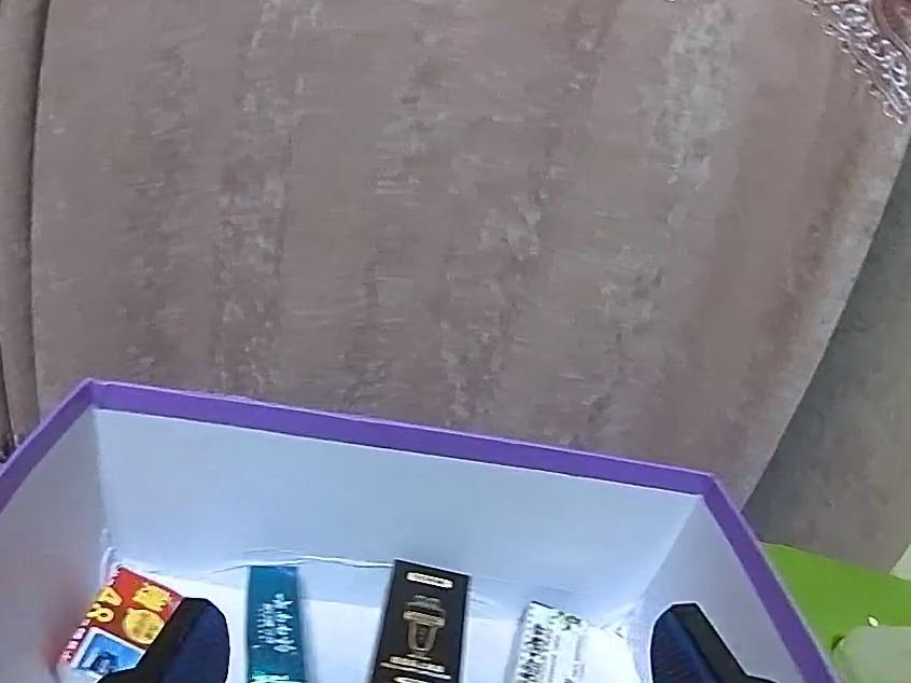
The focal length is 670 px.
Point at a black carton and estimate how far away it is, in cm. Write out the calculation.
Position in the image: (419, 650)
Edge pixels: (376, 646), (461, 663)
Size in the image = √((461 − 376)² + (663 − 646)²) = 87 px
Physical size ≈ 3.7 cm
Distance from the camera = focal length × physical size ÷ size in the image = 670 × 3.7 ÷ 87 = 28.5 cm
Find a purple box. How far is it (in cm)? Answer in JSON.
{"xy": [341, 423], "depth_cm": 27.6}
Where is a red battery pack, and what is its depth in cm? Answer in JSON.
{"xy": [121, 628], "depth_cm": 24.9}
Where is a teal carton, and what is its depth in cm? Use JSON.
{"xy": [279, 642], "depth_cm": 26.7}
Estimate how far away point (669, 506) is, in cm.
30.5
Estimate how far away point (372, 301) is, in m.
0.62
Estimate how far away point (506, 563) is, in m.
0.32
